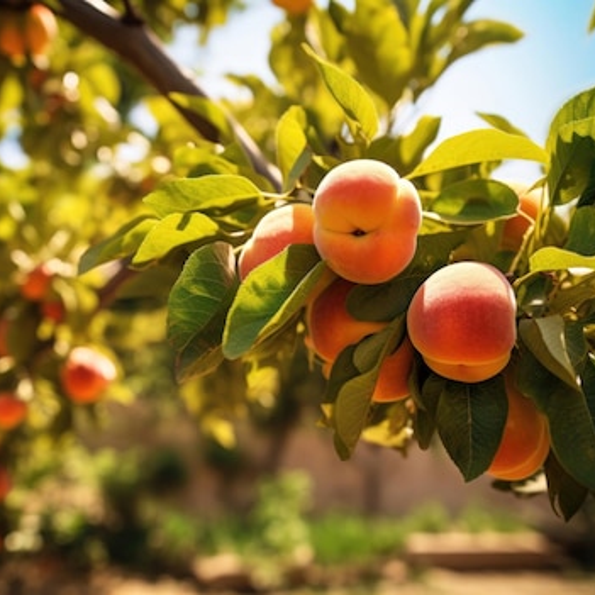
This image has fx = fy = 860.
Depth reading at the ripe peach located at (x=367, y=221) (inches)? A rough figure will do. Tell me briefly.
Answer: The camera sees the ripe peach located at (x=367, y=221) at a depth of 17 inches.
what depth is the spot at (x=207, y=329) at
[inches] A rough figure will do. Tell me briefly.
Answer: The spot at (x=207, y=329) appears at a camera distance of 19 inches.
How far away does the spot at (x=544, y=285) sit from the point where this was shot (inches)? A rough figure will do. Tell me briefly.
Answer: The spot at (x=544, y=285) sits 18 inches from the camera.
